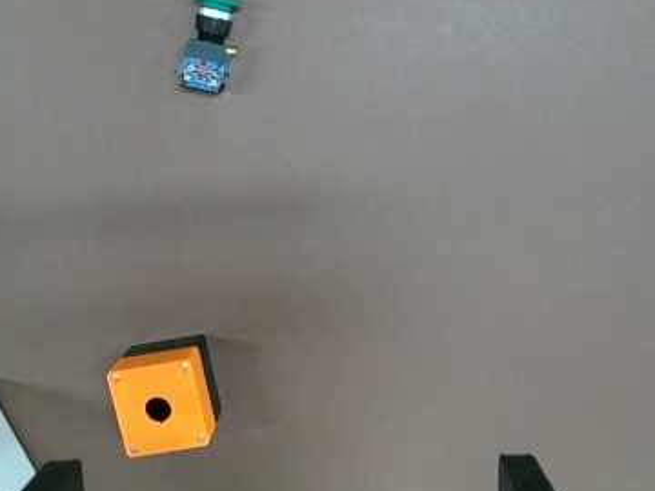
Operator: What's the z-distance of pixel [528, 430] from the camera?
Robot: 0.657m
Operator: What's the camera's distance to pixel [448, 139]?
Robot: 0.600m
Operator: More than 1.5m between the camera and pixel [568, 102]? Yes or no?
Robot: No
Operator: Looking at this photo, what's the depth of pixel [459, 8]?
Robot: 0.575m
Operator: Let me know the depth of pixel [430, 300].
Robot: 0.632m
